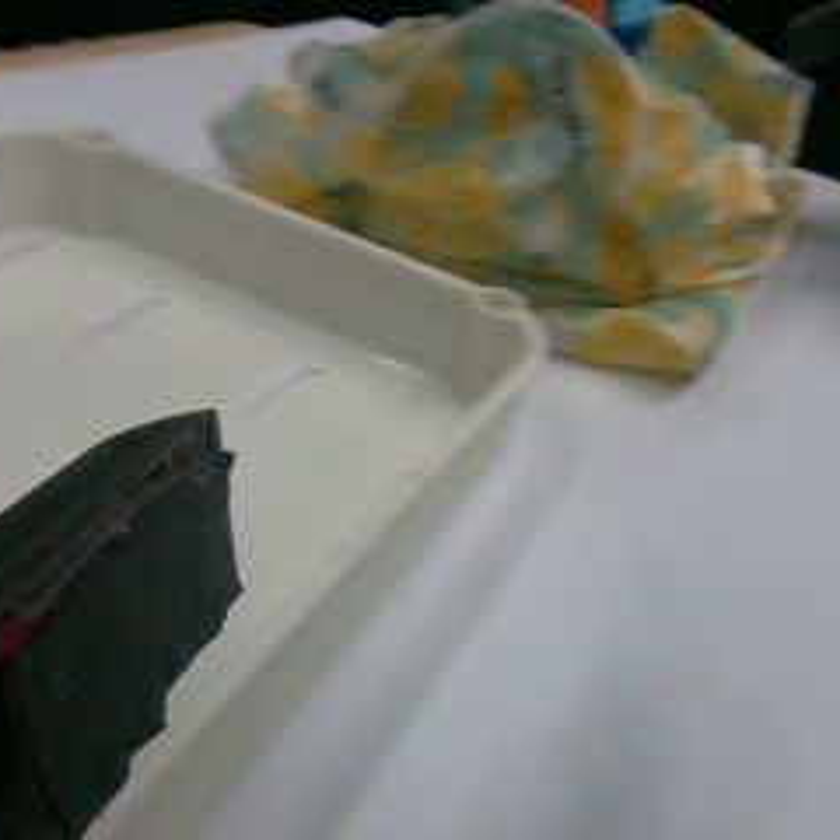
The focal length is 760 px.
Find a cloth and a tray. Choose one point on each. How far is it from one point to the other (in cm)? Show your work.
Cloth: pixel (561, 166), depth ≈ 23.6 cm
Tray: pixel (43, 292), depth ≈ 25.3 cm
Difference in the image plane ≈ 17.6 cm
Depth difference = 25.3 − 23.6 = 1.7 cm
Straight-line distance = √(difference in the image plane² + depth difference²) = √(17.6² + 1.7²) = 17.7 cm
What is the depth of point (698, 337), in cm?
27.2
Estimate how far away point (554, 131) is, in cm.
23.7
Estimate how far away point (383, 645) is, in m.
0.18
